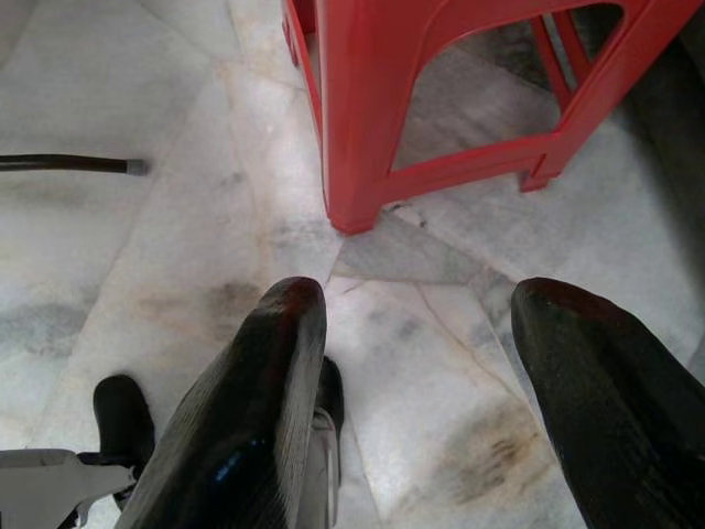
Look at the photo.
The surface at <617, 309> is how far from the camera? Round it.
8 cm.

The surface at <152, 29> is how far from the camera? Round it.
75 cm.

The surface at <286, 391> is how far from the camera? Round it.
6 cm.

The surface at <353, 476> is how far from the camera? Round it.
64 cm.

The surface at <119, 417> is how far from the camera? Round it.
61 cm.

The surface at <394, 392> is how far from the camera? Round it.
65 cm.

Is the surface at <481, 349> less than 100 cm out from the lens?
Yes.

